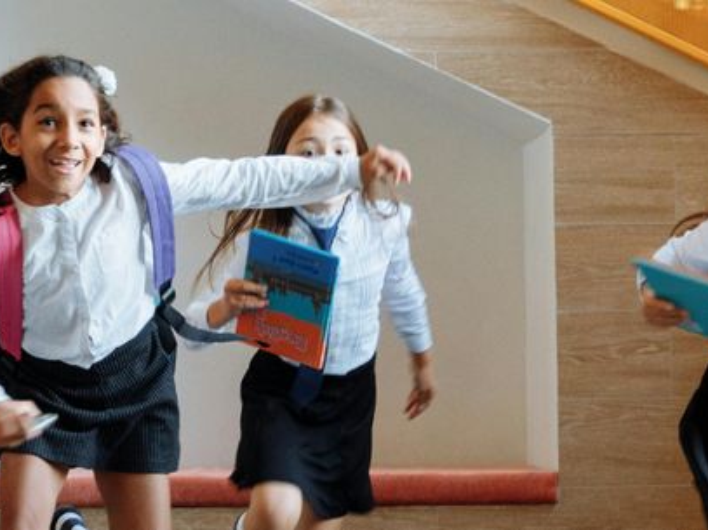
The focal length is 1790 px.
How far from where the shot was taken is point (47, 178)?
9.80ft

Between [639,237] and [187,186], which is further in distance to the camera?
[639,237]

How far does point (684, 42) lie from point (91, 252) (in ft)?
7.88

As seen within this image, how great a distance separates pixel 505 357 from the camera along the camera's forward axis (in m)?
5.36

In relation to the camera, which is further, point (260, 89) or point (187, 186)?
point (260, 89)

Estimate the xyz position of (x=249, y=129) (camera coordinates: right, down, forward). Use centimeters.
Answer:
(-31, -40, 529)

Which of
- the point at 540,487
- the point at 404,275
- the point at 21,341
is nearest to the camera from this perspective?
the point at 21,341

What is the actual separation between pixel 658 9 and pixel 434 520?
4.90 feet

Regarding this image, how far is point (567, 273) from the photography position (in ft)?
16.2

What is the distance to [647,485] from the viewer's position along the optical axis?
4.94m

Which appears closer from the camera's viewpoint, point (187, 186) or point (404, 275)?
point (187, 186)

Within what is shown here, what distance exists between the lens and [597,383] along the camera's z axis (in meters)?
4.95

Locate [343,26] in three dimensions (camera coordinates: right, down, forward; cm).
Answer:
(-3, -65, 489)

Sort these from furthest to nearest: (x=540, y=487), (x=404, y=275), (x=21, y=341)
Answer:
(x=540, y=487) → (x=404, y=275) → (x=21, y=341)

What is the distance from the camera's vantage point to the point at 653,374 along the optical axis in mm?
4957

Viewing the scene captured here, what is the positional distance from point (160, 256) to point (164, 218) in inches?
2.6

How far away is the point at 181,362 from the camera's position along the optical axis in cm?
535

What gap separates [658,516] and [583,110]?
112 cm

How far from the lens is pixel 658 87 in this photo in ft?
16.2

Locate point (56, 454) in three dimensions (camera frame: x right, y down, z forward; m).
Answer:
(-0.50, 0.32, 2.97)

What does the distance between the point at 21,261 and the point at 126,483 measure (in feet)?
1.42

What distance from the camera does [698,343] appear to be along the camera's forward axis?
499cm

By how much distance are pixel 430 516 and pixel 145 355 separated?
6.21ft
